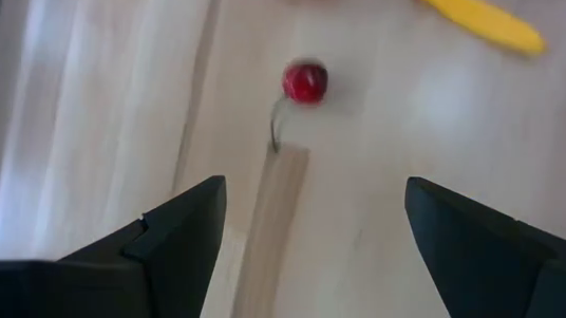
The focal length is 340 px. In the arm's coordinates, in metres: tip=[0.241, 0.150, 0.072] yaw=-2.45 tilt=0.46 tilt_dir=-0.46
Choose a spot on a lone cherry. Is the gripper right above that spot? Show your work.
Lone cherry: at (305, 81)
Where the gripper would land: (332, 177)
Error right in the picture ≈ -0.011 m
Error up in the picture ≈ 0.046 m
Picture right, in the arm's axes = (cos(yaw), sin(yaw)) = (cos(-2.45), sin(-2.45)) = (-0.770, -0.638)
Picture up, in the arm's axes = (-sin(yaw), cos(yaw)) = (0.638, -0.770)
Move = error right × picture right + error up × picture up = -0.011 × (-0.770, -0.638) + 0.046 × (0.638, -0.770) = (0.038, -0.028) m
Goal = tip + move = (0.241, 0.150) + (0.038, -0.028) = (0.279, 0.122) m
Distance to move = √(0.038² + (-0.028)²) = 0.047 m
Lined up (within 0.02 m)? 0.047 ≥ 0.02, so no
